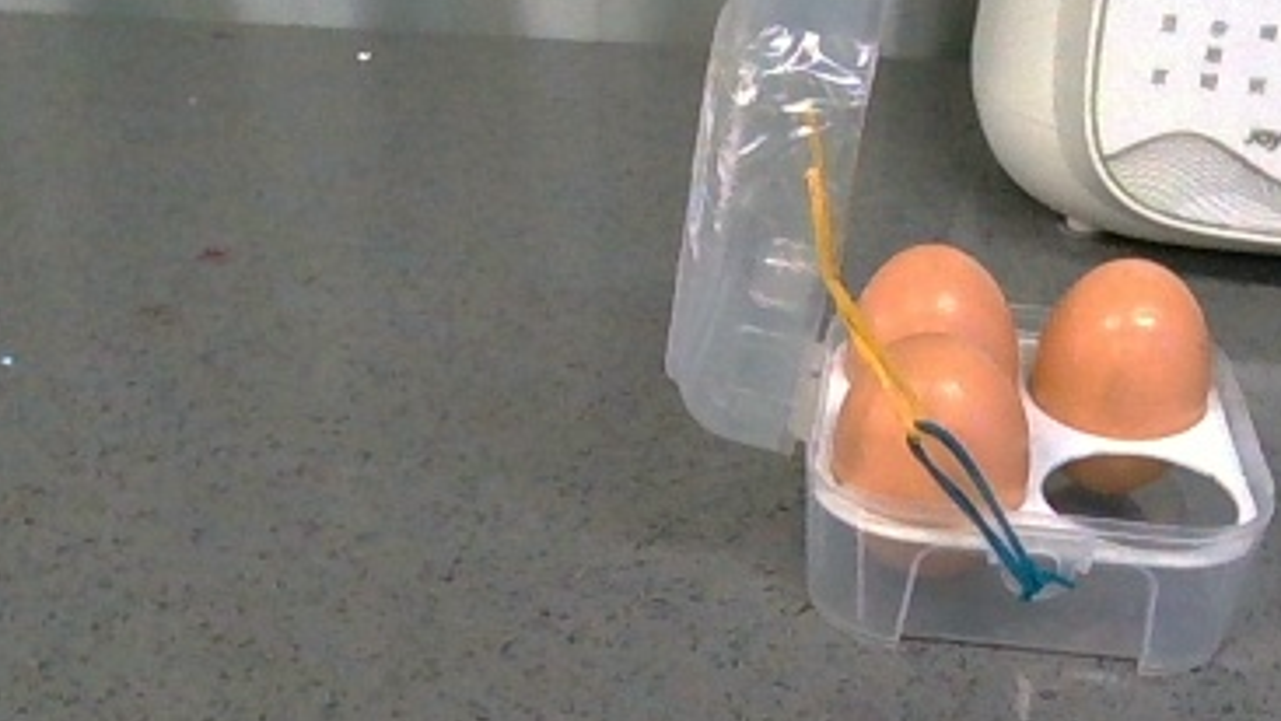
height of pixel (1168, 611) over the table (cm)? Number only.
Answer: 1.7
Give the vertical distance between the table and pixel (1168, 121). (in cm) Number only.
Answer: 6.0
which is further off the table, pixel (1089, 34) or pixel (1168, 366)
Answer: pixel (1089, 34)
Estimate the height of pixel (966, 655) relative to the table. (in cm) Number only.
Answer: 0.0
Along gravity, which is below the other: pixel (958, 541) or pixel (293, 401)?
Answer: pixel (293, 401)
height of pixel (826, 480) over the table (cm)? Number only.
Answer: 3.6
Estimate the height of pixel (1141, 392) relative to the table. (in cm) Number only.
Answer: 4.4
